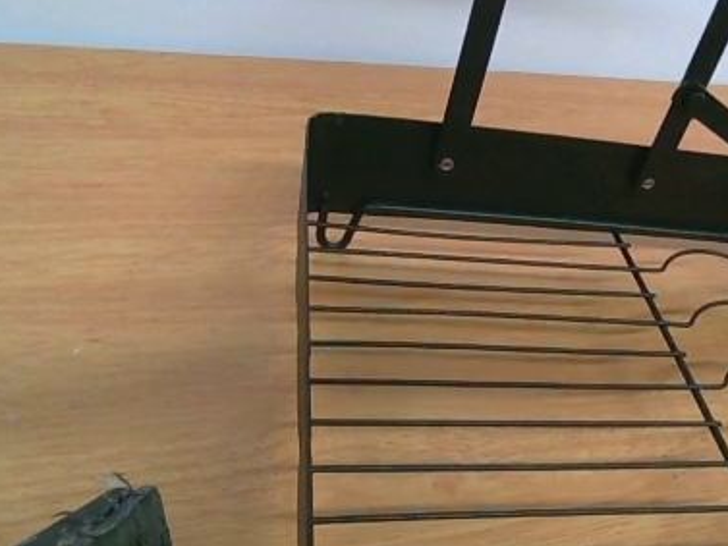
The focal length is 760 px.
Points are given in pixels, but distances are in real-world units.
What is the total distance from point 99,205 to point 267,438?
148 millimetres

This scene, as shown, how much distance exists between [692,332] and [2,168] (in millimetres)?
327

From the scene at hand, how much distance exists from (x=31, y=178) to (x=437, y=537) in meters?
0.245

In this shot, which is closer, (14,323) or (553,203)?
(14,323)

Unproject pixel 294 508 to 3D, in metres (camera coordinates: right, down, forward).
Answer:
(-0.022, 0.076, 0.248)

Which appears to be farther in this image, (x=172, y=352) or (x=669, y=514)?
(x=172, y=352)

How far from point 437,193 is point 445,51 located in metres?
0.213

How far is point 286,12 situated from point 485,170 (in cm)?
21.0

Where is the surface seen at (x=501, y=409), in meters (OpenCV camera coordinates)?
(0.054, 0.053, 0.290)

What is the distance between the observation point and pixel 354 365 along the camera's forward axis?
29.9 cm

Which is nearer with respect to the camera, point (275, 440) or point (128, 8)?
point (275, 440)

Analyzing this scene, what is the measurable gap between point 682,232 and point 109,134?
29.3cm

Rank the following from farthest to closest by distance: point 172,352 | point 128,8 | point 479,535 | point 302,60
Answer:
1. point 302,60
2. point 128,8
3. point 172,352
4. point 479,535

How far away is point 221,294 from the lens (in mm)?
319

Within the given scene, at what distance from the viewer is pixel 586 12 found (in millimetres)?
514

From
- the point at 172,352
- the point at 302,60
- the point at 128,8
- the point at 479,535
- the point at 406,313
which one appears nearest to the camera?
the point at 479,535

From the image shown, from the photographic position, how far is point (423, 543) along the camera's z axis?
24.4cm

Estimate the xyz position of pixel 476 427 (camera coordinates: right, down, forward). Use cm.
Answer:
(4.3, 5.8, 28.3)

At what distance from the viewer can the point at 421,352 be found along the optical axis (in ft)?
1.014

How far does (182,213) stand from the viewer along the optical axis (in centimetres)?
35.6

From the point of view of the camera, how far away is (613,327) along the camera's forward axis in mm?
336

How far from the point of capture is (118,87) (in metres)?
0.432

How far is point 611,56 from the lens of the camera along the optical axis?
0.543m
